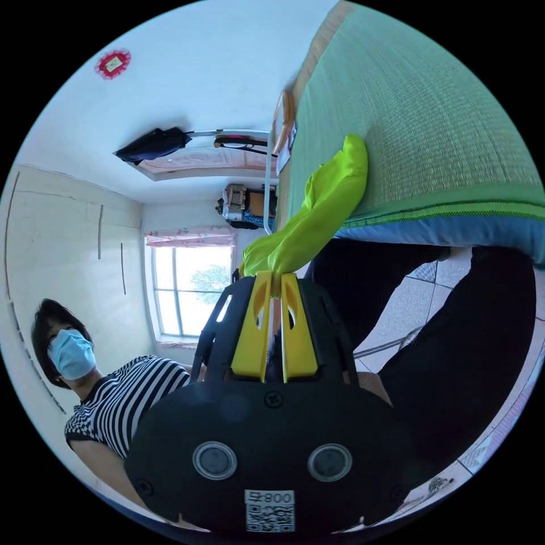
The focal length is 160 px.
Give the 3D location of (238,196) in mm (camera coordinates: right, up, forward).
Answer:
(-857, 1836, 3275)

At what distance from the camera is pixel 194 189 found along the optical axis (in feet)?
10.995

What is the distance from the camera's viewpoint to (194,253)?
4580 millimetres

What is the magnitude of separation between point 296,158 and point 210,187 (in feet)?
10.910

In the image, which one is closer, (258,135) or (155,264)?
(258,135)

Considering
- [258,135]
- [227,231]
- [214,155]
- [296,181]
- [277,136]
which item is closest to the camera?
[296,181]

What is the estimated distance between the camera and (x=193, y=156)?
2126mm

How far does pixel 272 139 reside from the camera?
4.501 feet

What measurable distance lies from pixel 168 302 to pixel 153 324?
107.4 centimetres

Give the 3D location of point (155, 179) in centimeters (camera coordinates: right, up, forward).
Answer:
(-269.3, 220.7, 253.4)

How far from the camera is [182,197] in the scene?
11.984 feet

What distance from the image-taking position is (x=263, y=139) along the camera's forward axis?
5.526 ft

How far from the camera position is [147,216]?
3.829m

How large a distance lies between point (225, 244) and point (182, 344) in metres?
3.769

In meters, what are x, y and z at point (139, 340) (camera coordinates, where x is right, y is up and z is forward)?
(-4.623, -2.091, 3.986)

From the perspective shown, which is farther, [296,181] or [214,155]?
[214,155]

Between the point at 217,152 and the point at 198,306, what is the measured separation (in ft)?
15.004

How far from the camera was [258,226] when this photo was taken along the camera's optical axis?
13.194ft

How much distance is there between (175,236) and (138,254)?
1522 millimetres

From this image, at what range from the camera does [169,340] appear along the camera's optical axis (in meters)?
4.928

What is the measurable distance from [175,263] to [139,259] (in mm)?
1269

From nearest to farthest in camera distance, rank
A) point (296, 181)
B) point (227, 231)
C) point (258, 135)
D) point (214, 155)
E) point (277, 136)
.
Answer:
point (296, 181)
point (277, 136)
point (258, 135)
point (214, 155)
point (227, 231)

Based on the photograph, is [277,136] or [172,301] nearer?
[277,136]
